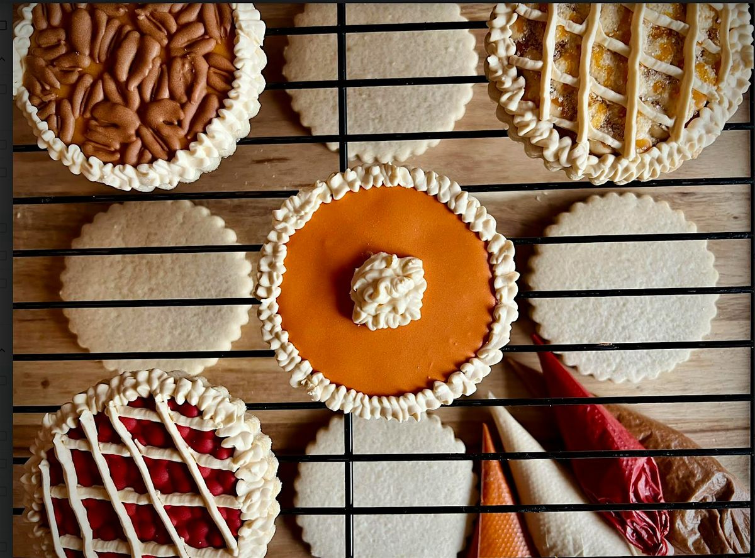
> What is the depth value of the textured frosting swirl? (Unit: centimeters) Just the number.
22.0
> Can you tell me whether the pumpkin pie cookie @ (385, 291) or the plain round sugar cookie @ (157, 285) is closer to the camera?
pumpkin pie cookie
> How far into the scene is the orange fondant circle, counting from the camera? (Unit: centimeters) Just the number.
23.2
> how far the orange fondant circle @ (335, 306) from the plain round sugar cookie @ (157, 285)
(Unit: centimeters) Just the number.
11.2
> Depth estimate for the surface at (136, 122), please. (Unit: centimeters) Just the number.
23.4
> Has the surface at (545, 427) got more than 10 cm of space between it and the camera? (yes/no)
Yes.
